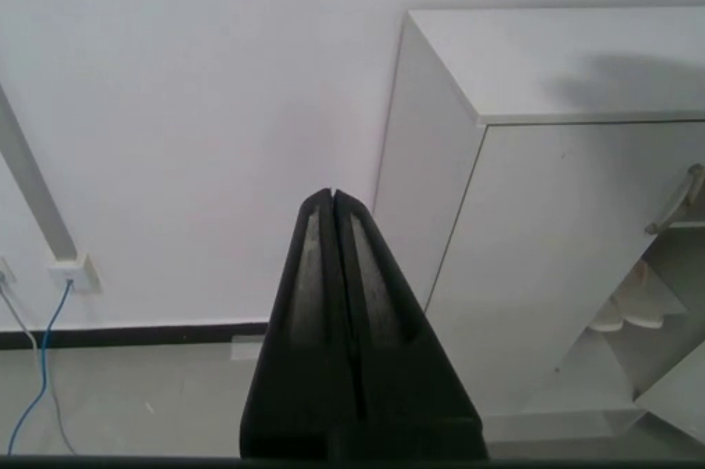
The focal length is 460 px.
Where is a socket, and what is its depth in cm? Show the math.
Position in the image: (77, 269)
Edge pixels: (55, 282), (95, 272)
Span in the image = √((95 − 55)² + (282 − 272)²) = 41 px
Actual span ≈ 8.0 cm
Distance = focal length × actual span ÷ span in the image = 460 × 8.0 ÷ 41 = 89.8 cm
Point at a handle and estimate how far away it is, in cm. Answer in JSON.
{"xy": [655, 228], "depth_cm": 48.2}
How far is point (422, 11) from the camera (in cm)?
57.0
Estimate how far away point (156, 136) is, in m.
0.688
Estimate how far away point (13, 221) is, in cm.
79.1
